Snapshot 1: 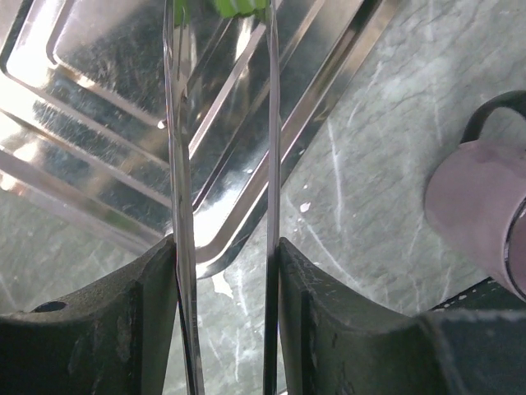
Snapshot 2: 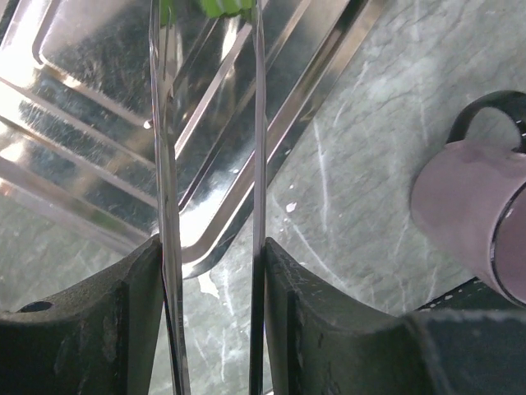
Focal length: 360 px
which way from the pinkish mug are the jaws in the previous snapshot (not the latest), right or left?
left
